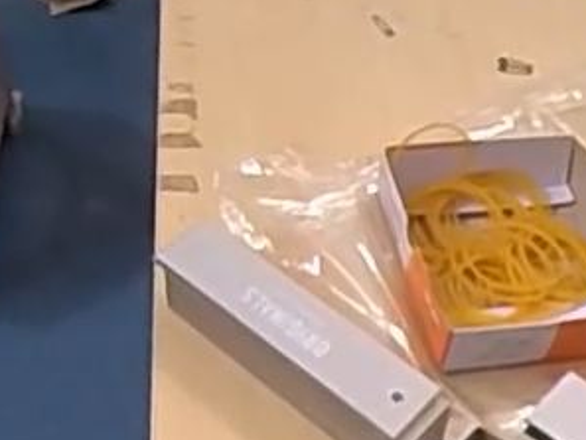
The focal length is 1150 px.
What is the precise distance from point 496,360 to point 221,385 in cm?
11.8

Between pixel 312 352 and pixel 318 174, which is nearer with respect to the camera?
pixel 312 352

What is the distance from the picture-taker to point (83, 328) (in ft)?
4.525

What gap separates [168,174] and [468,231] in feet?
0.490

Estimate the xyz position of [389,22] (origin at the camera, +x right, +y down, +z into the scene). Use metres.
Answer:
(0.057, -0.116, 0.672)

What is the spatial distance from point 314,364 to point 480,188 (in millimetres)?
144

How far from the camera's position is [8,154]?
5.195 ft

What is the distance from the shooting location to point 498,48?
0.678 meters

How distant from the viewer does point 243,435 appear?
47.6 centimetres

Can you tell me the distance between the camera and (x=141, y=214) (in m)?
1.478

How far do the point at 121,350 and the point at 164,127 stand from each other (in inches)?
31.12

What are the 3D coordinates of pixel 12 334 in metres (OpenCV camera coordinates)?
(-0.339, 0.138, 1.399)

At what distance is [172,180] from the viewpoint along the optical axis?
565mm

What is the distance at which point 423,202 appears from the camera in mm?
553

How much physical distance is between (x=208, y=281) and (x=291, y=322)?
0.040 m

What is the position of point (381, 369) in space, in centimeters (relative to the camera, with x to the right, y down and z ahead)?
(3.5, 5.9, 46.2)

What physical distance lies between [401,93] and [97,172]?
877mm

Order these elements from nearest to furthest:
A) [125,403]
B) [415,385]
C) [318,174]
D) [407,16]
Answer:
[415,385], [318,174], [407,16], [125,403]

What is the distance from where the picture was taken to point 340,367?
466 millimetres

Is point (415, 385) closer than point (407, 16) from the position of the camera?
Yes

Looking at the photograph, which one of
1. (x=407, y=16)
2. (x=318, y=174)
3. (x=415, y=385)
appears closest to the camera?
(x=415, y=385)

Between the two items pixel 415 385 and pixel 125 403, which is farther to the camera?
pixel 125 403

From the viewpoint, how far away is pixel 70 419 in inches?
51.18
